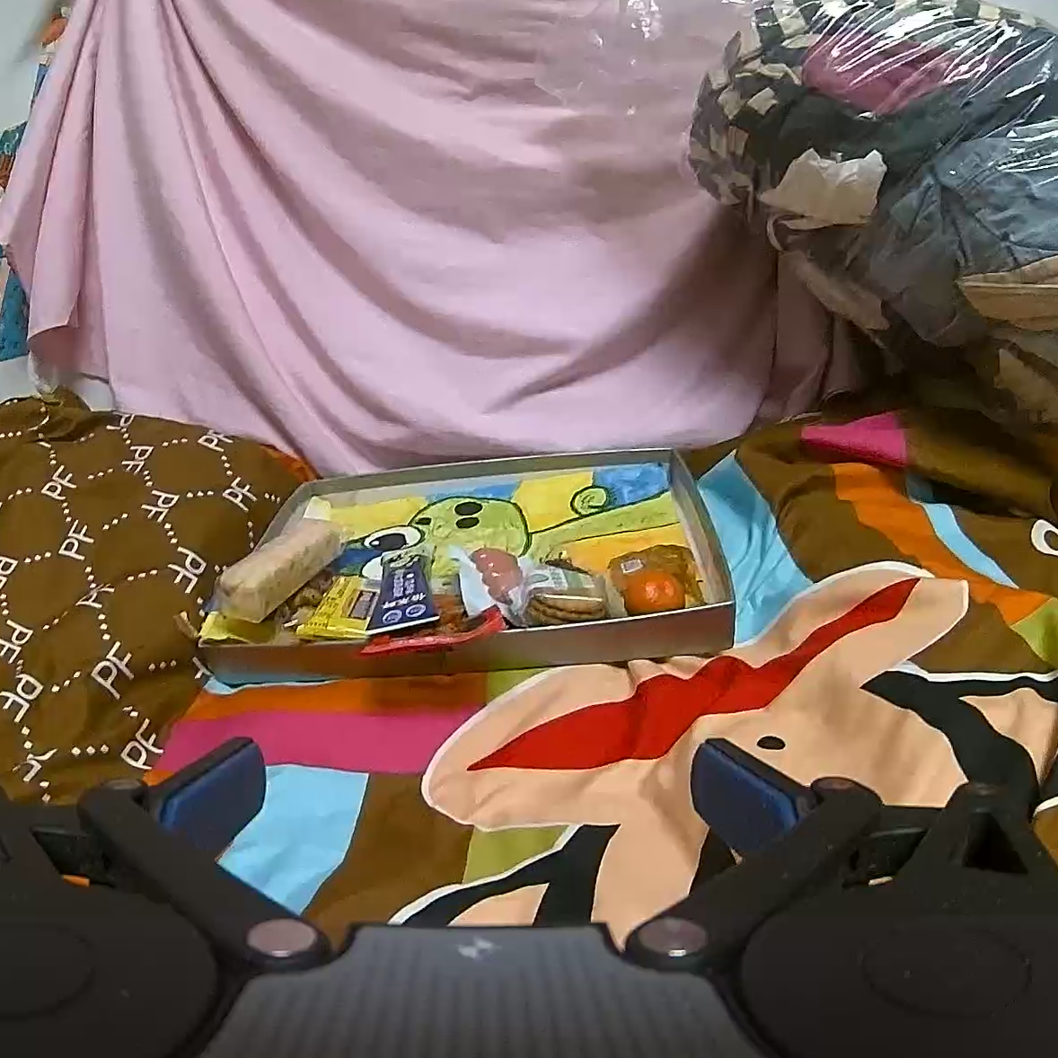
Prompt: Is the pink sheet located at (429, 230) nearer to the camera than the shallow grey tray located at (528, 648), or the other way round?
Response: the shallow grey tray

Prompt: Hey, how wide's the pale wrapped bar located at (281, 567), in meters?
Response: 0.042 meters

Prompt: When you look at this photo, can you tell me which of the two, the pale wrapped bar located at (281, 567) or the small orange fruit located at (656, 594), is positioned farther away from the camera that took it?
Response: the pale wrapped bar

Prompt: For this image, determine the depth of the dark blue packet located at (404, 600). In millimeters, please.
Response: 420 millimeters

